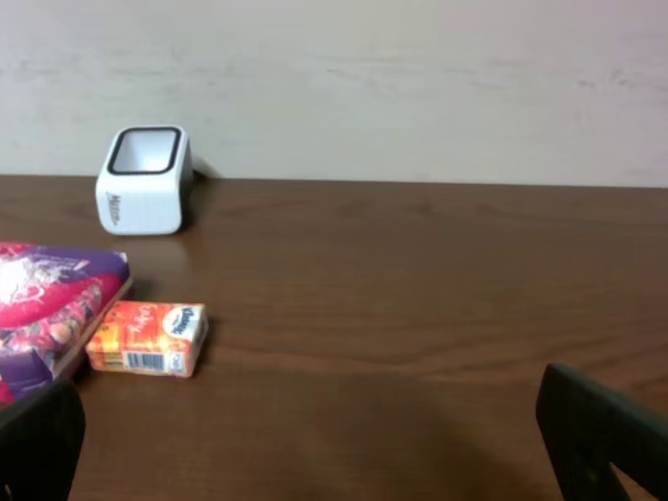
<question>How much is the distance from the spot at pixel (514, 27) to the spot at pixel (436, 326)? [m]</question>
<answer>0.354 m</answer>
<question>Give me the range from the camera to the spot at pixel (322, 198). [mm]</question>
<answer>About 559 mm.</answer>
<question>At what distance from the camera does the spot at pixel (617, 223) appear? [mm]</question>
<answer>I'd estimate 516 mm.</answer>
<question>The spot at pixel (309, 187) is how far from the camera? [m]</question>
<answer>0.583 m or so.</answer>
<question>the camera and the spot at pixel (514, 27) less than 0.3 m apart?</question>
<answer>no</answer>
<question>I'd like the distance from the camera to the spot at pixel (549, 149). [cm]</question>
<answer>It's 57.6 cm away.</answer>
